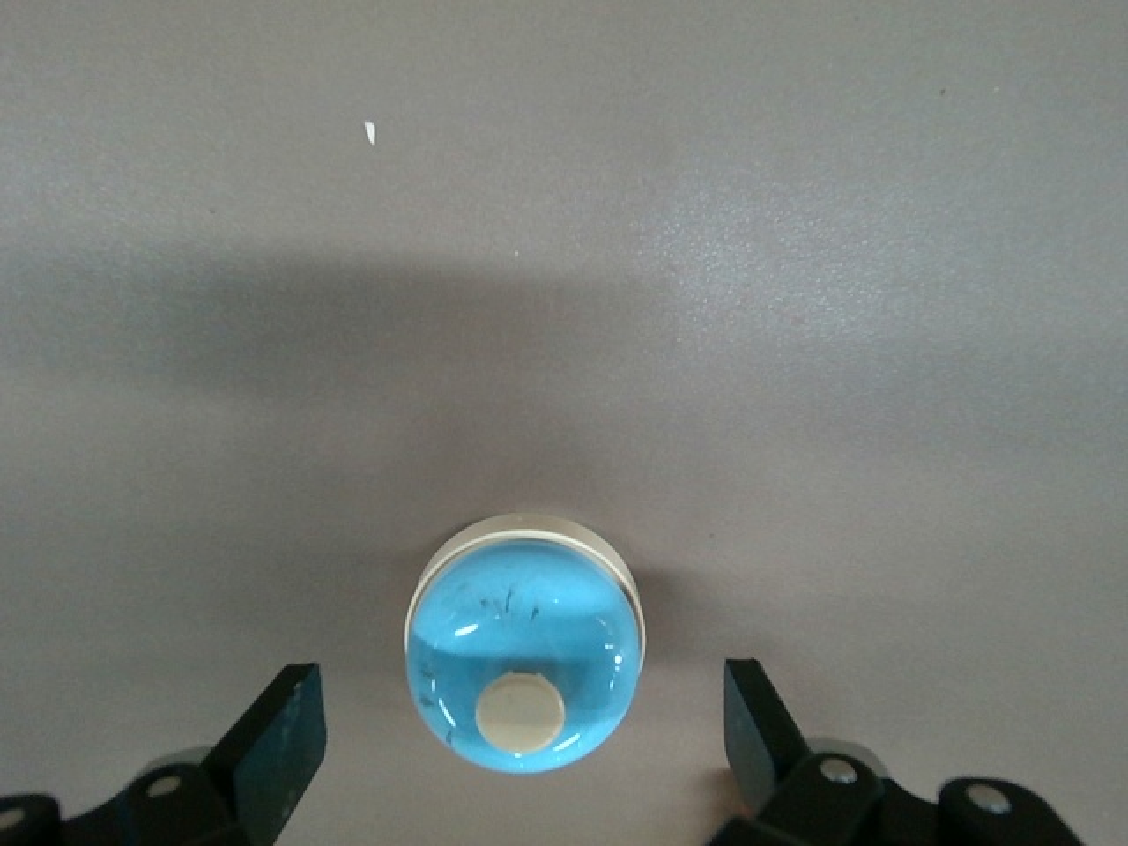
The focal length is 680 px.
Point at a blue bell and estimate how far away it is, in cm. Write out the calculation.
Location: (526, 661)
Opposite edges: (524, 513), (524, 772)
Span in the image = 772 - 513 = 259 px
Actual span ≈ 6.2 cm
Distance from the camera = focal length × actual span / span in the image = 680 × 6.2 / 259 = 16.3 cm
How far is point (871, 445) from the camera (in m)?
0.185
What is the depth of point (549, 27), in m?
0.163
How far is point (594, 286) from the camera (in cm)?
17.5
